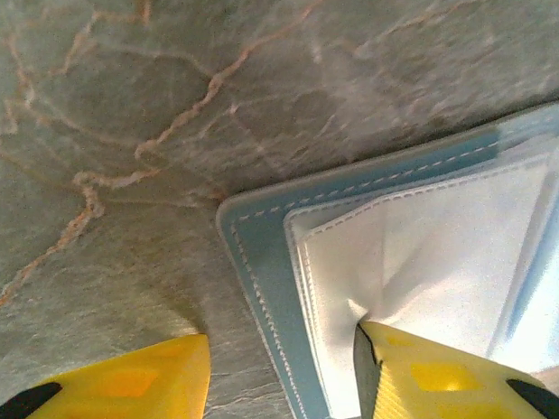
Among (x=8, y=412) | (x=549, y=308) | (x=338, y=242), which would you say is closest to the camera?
(x=8, y=412)

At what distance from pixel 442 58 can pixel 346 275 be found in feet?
0.165

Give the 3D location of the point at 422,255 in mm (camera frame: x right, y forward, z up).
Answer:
(34, 85, -11)

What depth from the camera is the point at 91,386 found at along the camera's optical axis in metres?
0.065

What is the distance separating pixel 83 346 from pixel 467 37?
10.7 centimetres

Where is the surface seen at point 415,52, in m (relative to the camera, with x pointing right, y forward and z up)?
(0.024, 0.061, 0.027)

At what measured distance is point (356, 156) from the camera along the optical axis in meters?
0.072

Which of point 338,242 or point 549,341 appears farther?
point 549,341

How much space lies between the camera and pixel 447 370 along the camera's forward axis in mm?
70

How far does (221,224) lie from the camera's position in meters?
0.074

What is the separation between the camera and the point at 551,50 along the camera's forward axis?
67mm

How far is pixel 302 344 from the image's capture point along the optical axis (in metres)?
0.102

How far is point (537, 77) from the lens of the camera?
6.9cm

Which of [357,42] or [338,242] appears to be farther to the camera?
[338,242]

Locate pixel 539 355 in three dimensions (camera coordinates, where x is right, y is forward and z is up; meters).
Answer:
(0.093, 0.126, -0.052)

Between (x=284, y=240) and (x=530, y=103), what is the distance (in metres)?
0.058

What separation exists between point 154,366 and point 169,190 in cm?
3.6

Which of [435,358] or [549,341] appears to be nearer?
[435,358]

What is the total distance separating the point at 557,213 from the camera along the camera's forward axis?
8.8 cm

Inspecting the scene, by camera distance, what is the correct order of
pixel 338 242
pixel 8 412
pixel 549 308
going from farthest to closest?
1. pixel 549 308
2. pixel 338 242
3. pixel 8 412

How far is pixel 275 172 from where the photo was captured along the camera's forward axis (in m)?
0.070

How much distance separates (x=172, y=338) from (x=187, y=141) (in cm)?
5.6

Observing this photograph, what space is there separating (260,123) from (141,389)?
0.059 m
